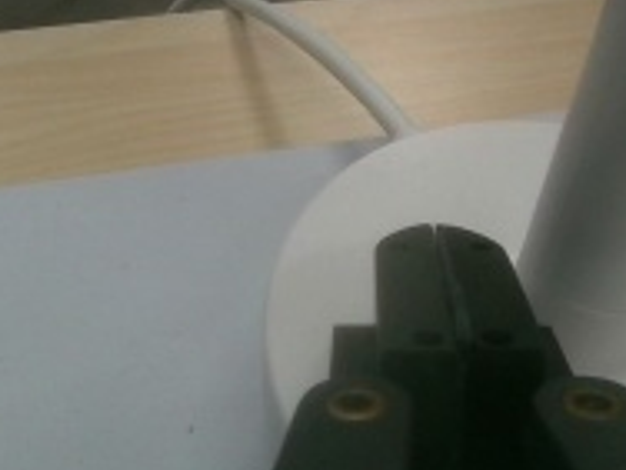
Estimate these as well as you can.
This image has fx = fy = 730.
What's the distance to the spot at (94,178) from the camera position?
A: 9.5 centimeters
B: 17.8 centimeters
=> B
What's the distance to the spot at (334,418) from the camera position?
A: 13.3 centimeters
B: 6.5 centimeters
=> B
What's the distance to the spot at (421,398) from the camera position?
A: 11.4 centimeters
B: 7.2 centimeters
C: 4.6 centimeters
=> B
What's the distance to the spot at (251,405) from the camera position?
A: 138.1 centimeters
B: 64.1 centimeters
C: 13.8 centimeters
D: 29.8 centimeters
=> C
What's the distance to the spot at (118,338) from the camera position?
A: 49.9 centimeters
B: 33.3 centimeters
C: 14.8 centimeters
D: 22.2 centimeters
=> C
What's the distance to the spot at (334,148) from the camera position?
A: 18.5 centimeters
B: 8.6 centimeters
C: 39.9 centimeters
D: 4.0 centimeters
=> A
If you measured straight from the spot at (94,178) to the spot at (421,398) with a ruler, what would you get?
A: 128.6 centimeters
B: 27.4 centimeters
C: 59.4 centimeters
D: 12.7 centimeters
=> D
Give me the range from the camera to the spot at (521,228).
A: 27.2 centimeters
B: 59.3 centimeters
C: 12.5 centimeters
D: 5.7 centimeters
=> C
